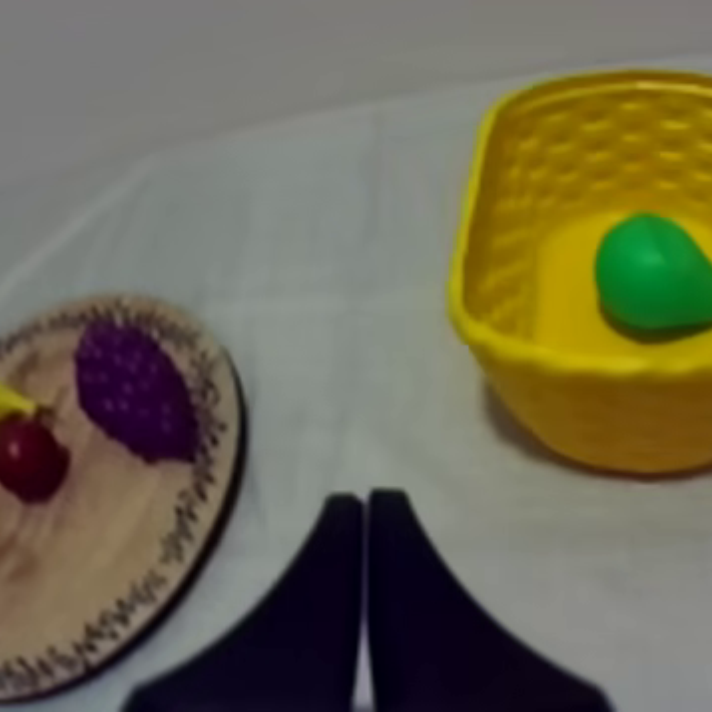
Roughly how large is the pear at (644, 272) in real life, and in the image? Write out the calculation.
Physical size ≈ 7.5 cm
Edges: (609, 229), (692, 331)
Apparent size = sqrt((692 - 609)^2 + (331 - 229)^2) = 132 px
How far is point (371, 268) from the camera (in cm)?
51.1
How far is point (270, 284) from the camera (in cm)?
52.5
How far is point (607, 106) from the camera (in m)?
0.433
